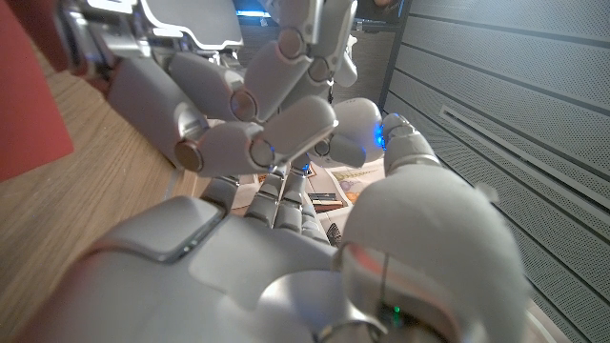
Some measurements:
Under 1 meter from the camera, the point at <359, 14>? Return a boolean.
False
Seen from the camera, which is farther off, the point at <387, 80> or the point at <342, 170>?
point at <387, 80>
In terms of distance from the camera, does the point at <257, 187> exceed the point at <549, 184>? Return a boolean.
False
Distance from camera to the point at <88, 100>: does it exceed 0.4 meters? Return a boolean.
False
I'm wondering how far the point at <342, 170> is from the point at <549, 184>. [meters] No need to be exact. Leave out the unit.
1.03
What is the Euclidean distance between the point at <387, 80> and the point at <257, 187> in meters? No need to be exact. Leave out the unit.
1.74
How far are the point at <359, 14> and the point at <88, 100> from each other in meters? No need to be exact. Leave out the unit.
1.93
Give the depth of the point at <241, 241> relative to the camera. [meters] No need to be exact. Leave out the unit.
0.07
